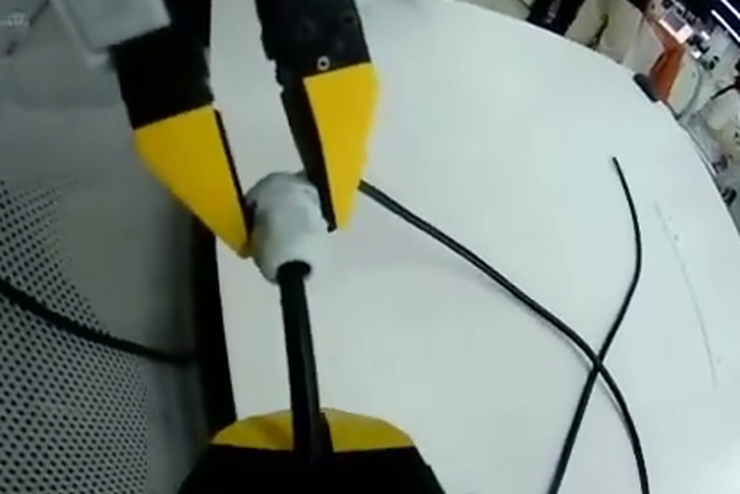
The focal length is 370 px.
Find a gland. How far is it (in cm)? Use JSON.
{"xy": [284, 218], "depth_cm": 10.0}
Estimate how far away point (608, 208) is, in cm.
32.8
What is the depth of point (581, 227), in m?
0.301
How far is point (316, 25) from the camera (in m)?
0.087
